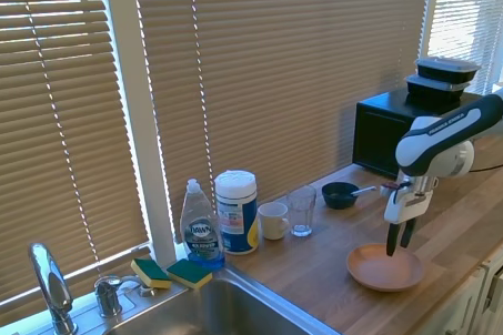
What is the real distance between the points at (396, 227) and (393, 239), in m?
0.03
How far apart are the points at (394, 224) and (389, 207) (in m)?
0.06
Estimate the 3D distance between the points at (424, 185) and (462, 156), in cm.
12.9
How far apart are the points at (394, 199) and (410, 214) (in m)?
0.10
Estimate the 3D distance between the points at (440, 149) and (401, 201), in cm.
18.4
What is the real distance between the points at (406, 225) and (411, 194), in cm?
13.4
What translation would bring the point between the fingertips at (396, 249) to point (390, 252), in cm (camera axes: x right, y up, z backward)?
-2.8, -0.6, 3.9
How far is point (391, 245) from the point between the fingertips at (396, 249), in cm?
5.6
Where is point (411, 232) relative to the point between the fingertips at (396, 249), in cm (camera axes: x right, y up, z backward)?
4.1, 4.3, -1.0
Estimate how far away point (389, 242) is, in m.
1.12
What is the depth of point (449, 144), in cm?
87.0
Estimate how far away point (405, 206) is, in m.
1.07
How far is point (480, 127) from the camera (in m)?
0.81
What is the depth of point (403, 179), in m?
1.08
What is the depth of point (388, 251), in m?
1.13
